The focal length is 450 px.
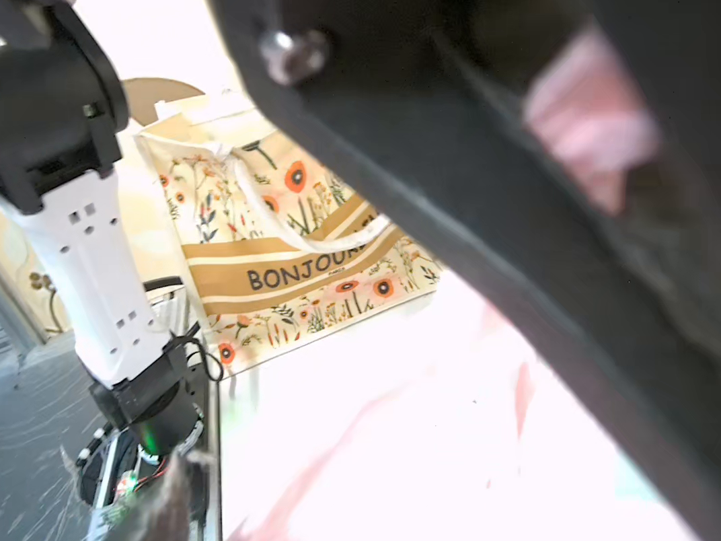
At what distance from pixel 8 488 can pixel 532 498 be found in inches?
21.98

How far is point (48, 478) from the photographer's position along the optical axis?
1.709ft

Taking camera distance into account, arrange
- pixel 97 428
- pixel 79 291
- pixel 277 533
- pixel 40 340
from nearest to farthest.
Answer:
pixel 79 291
pixel 277 533
pixel 97 428
pixel 40 340

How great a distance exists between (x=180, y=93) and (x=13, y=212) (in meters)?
0.434

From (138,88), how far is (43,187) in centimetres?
42.3

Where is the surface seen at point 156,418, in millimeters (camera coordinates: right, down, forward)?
(-204, 137, 461)

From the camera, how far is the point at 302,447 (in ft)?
1.579

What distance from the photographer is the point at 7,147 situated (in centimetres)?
23.2

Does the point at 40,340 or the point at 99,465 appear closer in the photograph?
the point at 99,465

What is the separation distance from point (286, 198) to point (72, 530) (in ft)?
1.221

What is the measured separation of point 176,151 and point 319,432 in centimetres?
30.7

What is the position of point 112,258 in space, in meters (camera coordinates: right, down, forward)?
(-0.180, -0.010, 0.325)

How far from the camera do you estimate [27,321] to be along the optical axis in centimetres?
72.3

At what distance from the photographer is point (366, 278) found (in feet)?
1.958

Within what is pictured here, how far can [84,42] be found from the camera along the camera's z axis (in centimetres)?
25.0

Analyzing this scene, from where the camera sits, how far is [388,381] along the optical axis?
522 mm

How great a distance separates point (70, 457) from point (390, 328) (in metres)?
0.399

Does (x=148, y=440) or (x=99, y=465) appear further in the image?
(x=99, y=465)

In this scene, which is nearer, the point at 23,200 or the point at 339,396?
the point at 23,200

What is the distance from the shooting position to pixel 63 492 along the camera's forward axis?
0.497 m

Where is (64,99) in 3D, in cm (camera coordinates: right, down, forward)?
(-16.7, -9.1, 24.5)

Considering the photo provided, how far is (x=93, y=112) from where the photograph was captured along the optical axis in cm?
26.3

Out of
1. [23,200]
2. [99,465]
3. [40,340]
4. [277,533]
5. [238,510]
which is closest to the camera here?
[23,200]
